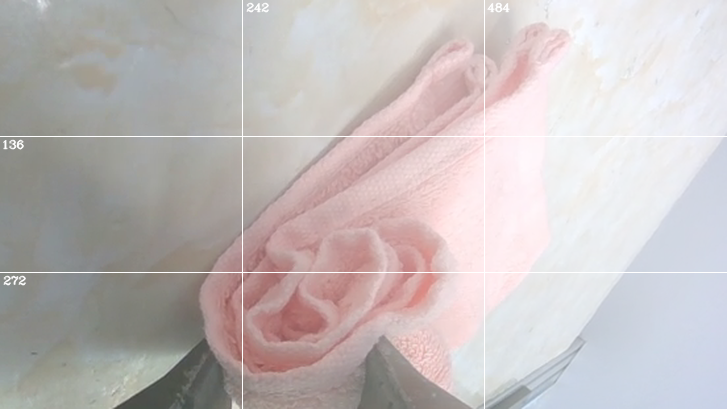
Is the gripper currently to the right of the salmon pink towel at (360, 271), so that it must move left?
No
